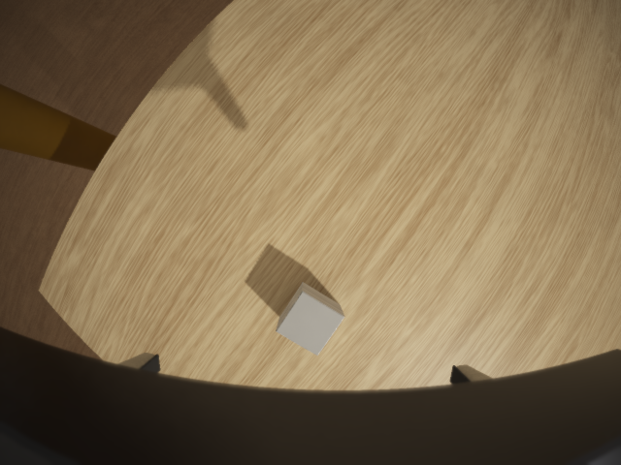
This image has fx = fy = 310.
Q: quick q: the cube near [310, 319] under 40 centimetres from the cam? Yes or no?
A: Yes
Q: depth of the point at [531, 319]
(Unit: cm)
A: I'd estimate 23.1 centimetres.
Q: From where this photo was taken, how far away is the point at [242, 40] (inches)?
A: Around 8.7 inches.
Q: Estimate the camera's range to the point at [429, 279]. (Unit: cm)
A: Maybe 22.9 centimetres.
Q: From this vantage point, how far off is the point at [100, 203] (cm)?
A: It's 22.4 centimetres away.
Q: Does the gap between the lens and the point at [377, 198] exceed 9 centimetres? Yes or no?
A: Yes
